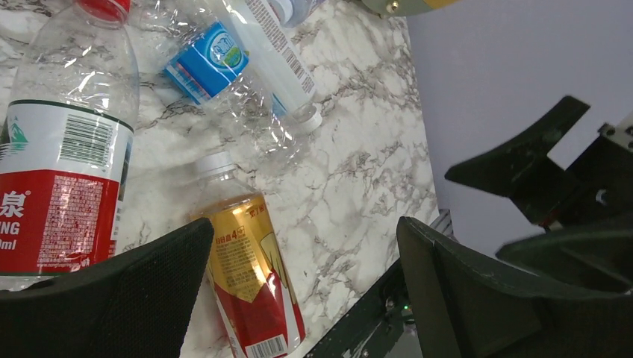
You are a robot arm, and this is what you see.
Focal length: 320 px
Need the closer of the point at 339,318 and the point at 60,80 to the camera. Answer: the point at 60,80
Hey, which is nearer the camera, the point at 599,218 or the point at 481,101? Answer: the point at 599,218
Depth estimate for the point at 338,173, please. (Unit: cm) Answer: 48.3 centimeters
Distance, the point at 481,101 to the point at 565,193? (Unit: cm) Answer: 55.3 centimeters
